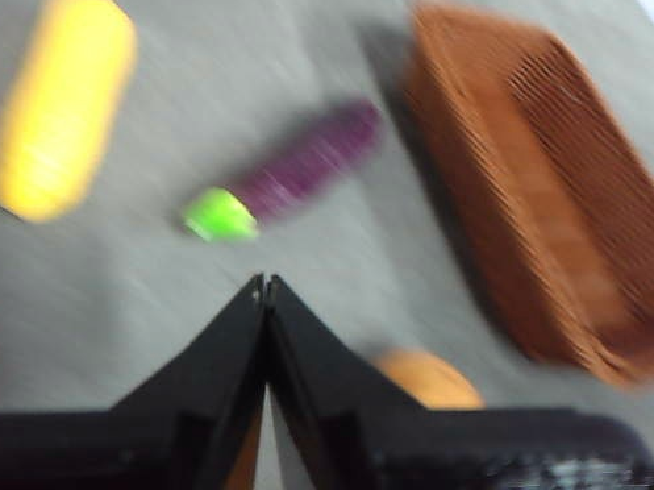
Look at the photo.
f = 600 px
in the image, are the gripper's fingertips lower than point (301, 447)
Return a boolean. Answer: false
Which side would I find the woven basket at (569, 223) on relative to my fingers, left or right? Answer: right
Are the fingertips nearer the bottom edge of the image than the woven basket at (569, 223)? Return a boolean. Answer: true
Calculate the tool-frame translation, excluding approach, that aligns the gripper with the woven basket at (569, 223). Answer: right by 0.240m and down by 0.130m
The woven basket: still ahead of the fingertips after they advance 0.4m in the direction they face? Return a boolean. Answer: false
